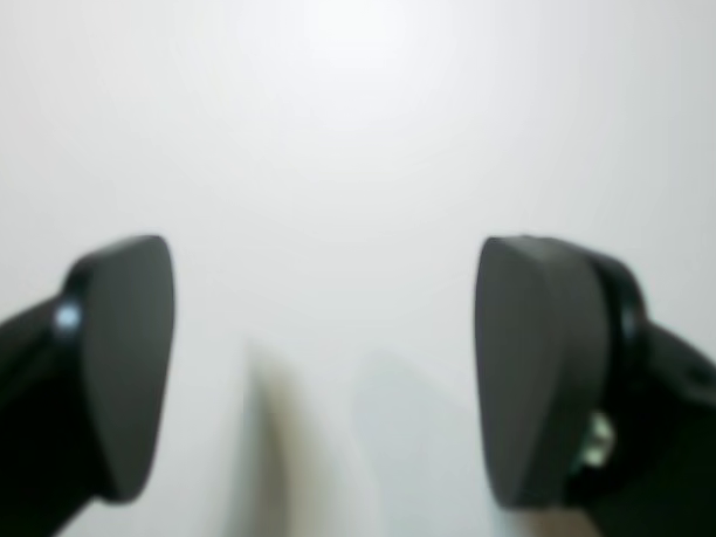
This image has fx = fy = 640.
1. At what distance from the camera does the spot at (330,349) appear? (Unit: mm)
161 mm
2. At what distance from the camera does the spot at (119,105) appear? (Unit: mm)
175 mm
3. At what distance from the camera does the spot at (52,363) appear? (Unit: mm)
76 mm
4. At what distance from the camera does the spot at (198,495) appear? (Unit: mm)
169 mm
5. At what distance from the camera does the spot at (232,374) appear? (Unit: mm)
167 mm
6. At what distance from the camera does the spot at (6,339) appear? (Unit: mm)
78 mm
7. please estimate depth for the spot at (428,147)
(Unit: mm)
157 mm
8. Give me the direct distance from the spot at (428,147) to the spot at (52,363). (Unit: mm)
106 mm
